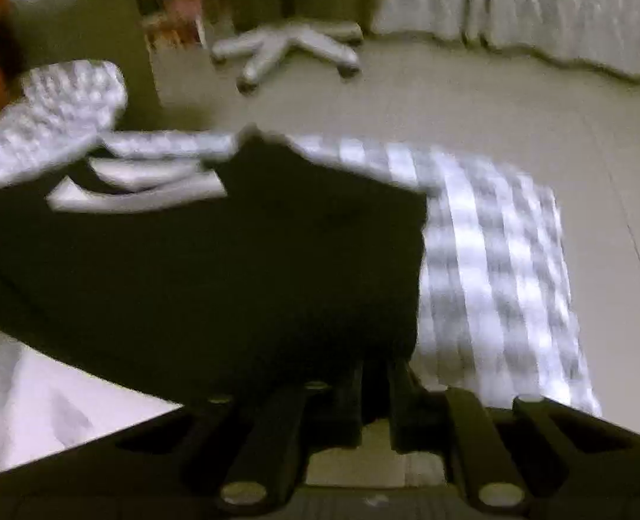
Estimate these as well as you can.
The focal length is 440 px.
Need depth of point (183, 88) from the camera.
About 53.7 in
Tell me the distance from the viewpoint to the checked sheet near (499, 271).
About 8.7 in
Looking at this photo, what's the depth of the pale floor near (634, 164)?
About 38.1 in
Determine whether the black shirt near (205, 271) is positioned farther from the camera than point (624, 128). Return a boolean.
False
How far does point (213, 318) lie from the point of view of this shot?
About 6.9 in
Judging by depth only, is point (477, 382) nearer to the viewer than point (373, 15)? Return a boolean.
True
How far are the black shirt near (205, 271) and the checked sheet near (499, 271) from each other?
About 5.9 in
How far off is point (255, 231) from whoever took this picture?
About 8.3 in
